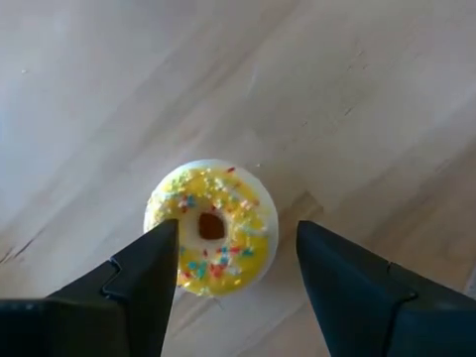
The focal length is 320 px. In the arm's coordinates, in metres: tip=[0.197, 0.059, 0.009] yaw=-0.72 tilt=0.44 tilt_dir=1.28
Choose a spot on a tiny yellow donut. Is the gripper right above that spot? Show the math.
Tiny yellow donut: at (212, 228)
Where the gripper would land: (244, 237)
Gap right in the image: about -0.010 m
Gap up in the image: about 0.003 m
Image right, in the arm's axes = (cos(yaw), sin(yaw)) = (cos(-0.72), sin(-0.72)) = (0.752, -0.659)
Image up, in the arm's axes = (-sin(yaw), cos(yaw)) = (0.659, 0.752)
Move = gap right * image right + gap up * image up = -0.010 * (0.752, -0.659) + 0.003 * (0.659, 0.752) = (-0.006, 0.009) m
New position = tip + move = (0.197, 0.059) + (-0.006, 0.009) = (0.191, 0.068) m
Distance to move = sqrt((-0.006)^2 + 0.009^2) = 0.011 m
Lined up (within 0.02 m)? 0.011 < 0.02, so yes
